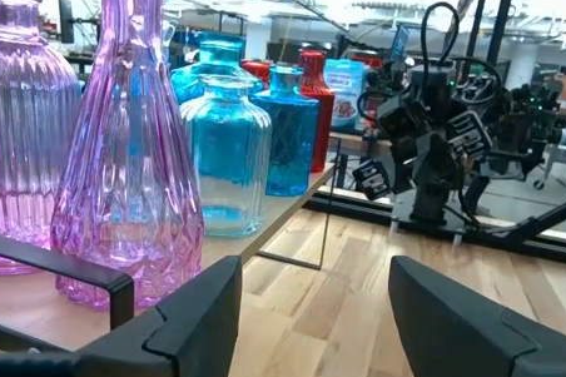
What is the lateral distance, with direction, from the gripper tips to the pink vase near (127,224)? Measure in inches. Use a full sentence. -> I need to move sideways to line up with the pink vase near (127,224), and the move is 3.0 inches left.
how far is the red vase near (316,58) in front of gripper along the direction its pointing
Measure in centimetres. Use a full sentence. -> Measured along the approach axis, the fingertips are short of the red vase near (316,58) by 35.2 centimetres.
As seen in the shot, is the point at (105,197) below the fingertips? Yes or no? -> No.
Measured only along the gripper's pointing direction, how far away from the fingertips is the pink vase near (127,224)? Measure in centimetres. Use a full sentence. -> Looking down the gripper's axis, the fingertips are behind the pink vase near (127,224) by 6.0 centimetres.
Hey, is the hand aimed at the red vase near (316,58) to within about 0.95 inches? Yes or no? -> no
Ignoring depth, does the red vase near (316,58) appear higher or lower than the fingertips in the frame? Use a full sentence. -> The red vase near (316,58) is higher in the frame.
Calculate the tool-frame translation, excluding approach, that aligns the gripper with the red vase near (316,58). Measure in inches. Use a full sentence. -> To center the red vase near (316,58) on the tool axis, the gripper moves 0.8 inches right and 2.1 inches up.
